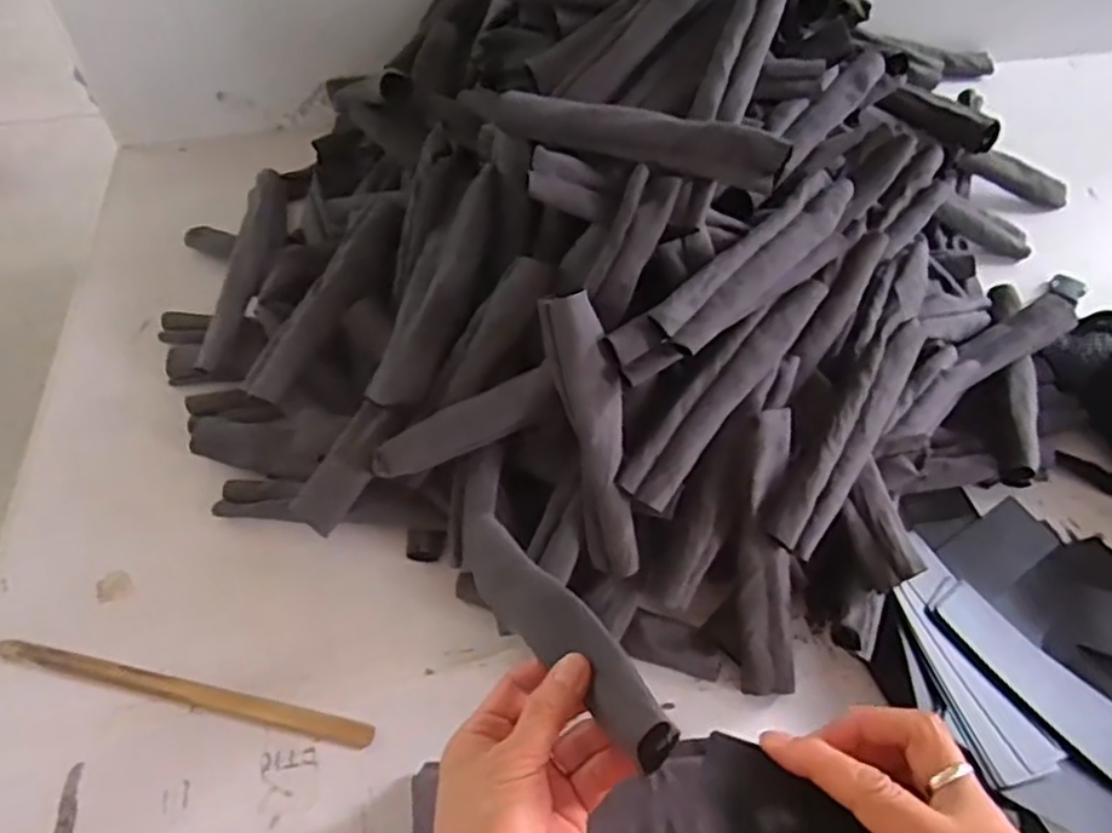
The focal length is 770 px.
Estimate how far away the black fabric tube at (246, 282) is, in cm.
66.6
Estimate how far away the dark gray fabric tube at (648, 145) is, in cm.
49.4
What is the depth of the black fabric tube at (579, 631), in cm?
40.9
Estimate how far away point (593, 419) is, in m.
0.480
